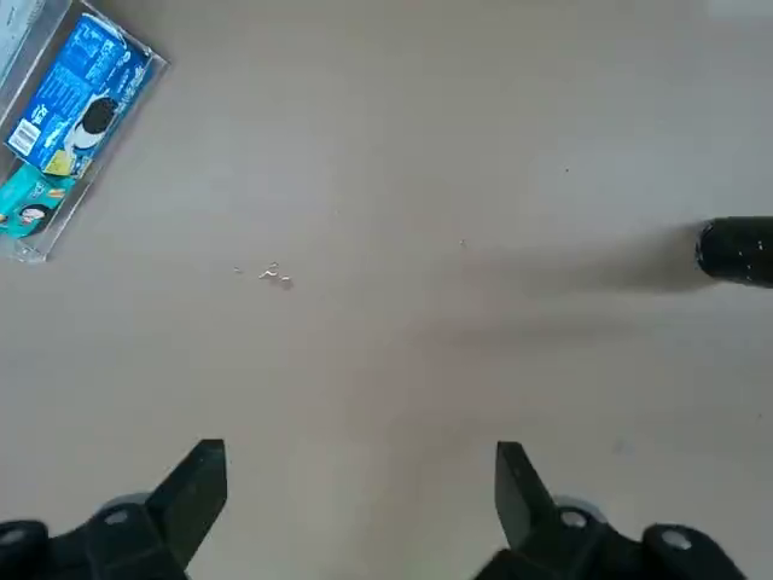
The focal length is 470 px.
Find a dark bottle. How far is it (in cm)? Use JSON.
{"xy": [733, 250], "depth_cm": 56.2}
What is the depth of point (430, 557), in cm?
69.4
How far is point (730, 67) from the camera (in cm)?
59.3
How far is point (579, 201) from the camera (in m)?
0.617
